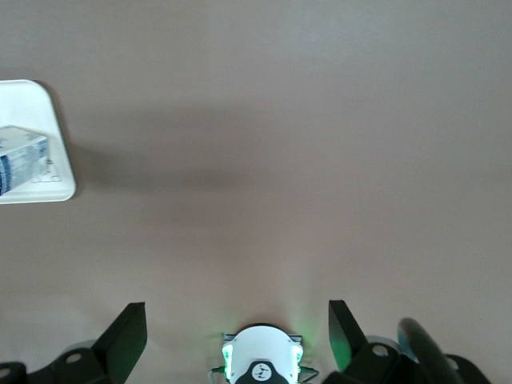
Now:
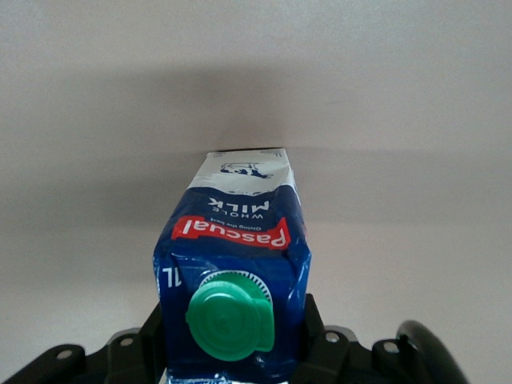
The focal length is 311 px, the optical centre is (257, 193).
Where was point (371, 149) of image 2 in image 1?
[375, 133]
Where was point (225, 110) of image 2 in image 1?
[297, 110]
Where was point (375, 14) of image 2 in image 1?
[378, 64]
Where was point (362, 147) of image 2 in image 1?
[370, 132]
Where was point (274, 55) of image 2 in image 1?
[326, 82]
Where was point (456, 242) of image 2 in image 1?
[424, 191]
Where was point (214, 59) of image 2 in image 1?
[295, 83]
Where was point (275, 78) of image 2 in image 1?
[325, 93]
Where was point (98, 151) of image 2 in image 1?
[222, 131]
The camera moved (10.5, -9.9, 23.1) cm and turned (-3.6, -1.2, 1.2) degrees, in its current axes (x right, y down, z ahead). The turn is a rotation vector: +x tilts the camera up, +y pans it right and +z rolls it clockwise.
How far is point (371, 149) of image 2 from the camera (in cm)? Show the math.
Match in image 1: (375, 133)
Lens distortion: small
Corrected for the turn = (375, 133) rotated by (3.6, 1.2, -1.2) degrees = (383, 109)
Disparity in y = 109 - 149 = -40 px
Pixels from centre = 109 - 193 = -84 px
Depth = (focal length * move down - pixels from centre * move ahead) / disparity = (311 * (-9.9) - (-84) * 23.1) / (-40) = (-3078.9 - (-1940.4)) / (-40) = -1138.5 / (-40) = 28.5 cm
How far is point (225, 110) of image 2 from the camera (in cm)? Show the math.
Match in image 1: (297, 110)
Lens distortion: small
Corrected for the turn = (297, 110) rotated by (3.6, 1.2, -1.2) degrees = (302, 87)
Disparity in x = 302 - 225 = 77 px
Pixels from centre = 302 - 257 = 45 px
Depth = (focal length * move right - pixels from centre * move ahead) / disparity = (311 * 10.5 - 45 * 23.1) / 77 = (3265.5 - 1039.5) / 77 = 2226 / 77 = 28.9 cm
